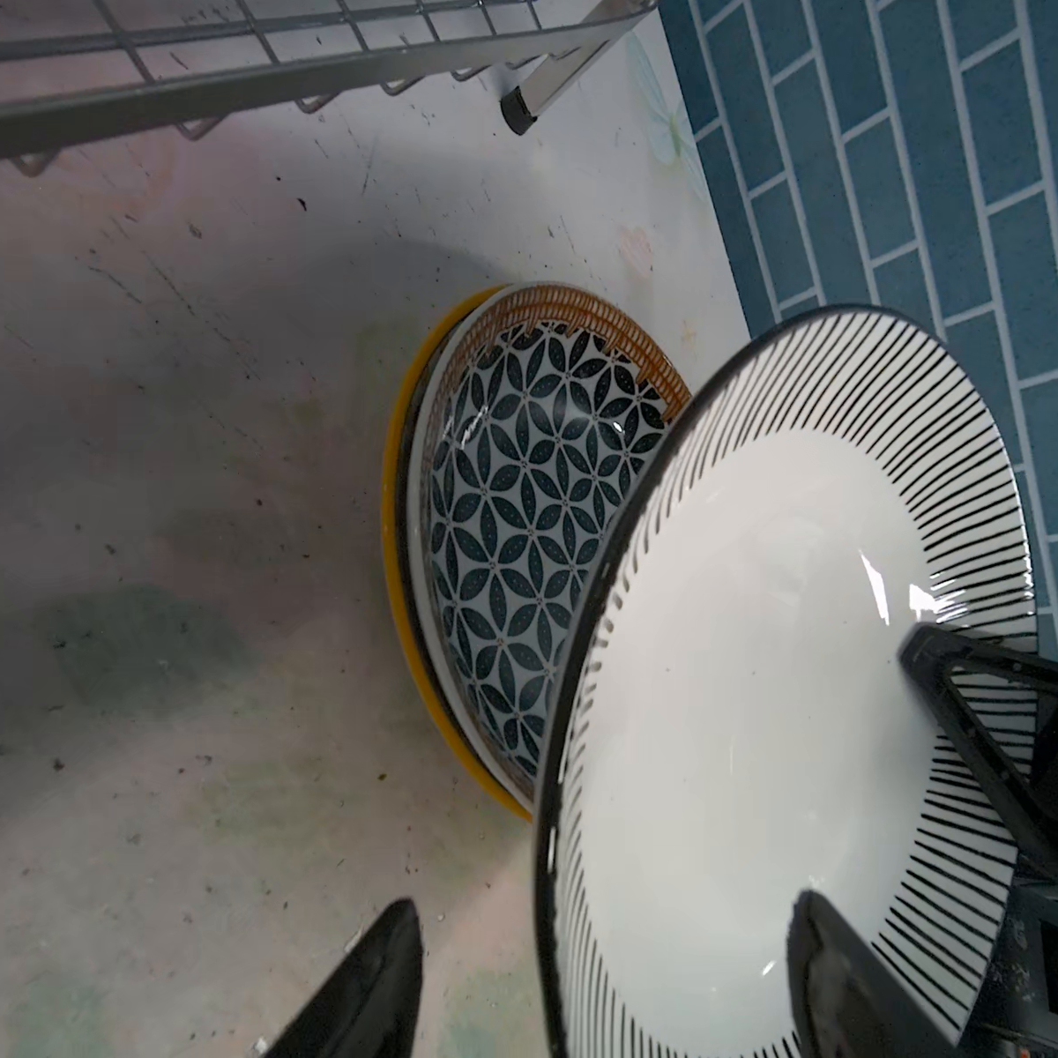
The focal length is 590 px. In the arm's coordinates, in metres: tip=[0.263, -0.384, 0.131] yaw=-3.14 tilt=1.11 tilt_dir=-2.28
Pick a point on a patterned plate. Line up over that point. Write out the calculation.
Patterned plate: at (557, 394)
Spot straight below the gripper: (270, 838)
Gap right in the image ~ 0.084 m
Gap up in the image ~ 0.159 m
Image right, in the arm's axes = (cos(yaw), sin(yaw)) = (cos(-3.14), sin(-3.14)) = (-1.000, -0.002)
Image up, in the arm's axes = (-sin(yaw), cos(yaw)) = (0.002, -1.000)
Move = gap right * image right + gap up * image up = 0.084 * (-1.000, -0.002) + 0.159 * (0.002, -1.000) = (-0.084, -0.159) m
Target = tip + move = (0.263, -0.384) + (-0.084, -0.159) = (0.179, -0.543) m
Distance to move = sqrt((-0.084)**2 + (-0.159)**2) = 0.180 m
Lined up before moving (within 0.02 m)? 0.180 >= 0.02, so no
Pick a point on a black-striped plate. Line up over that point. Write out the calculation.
Black-striped plate: at (757, 773)
Spot straight below the gripper: (270, 838)
Gap right in the image ~ 0.076 m
Gap up in the image ~ 0.016 m
Image right, in the arm's axes = (cos(yaw), sin(yaw)) = (cos(-3.14), sin(-3.14)) = (-1.000, -0.002)
Image up, in the arm's axes = (-sin(yaw), cos(yaw)) = (0.002, -1.000)
Move = gap right * image right + gap up * image up = 0.076 * (-1.000, -0.002) + 0.016 * (0.002, -1.000) = (-0.076, -0.016) m
Target = tip + move = (0.263, -0.384) + (-0.076, -0.016) = (0.187, -0.400) m
Distance to move = sqrt((-0.076)**2 + (-0.016)**2) = 0.078 m
Lined up before moving (within 0.02 m)? 0.078 >= 0.02, so no
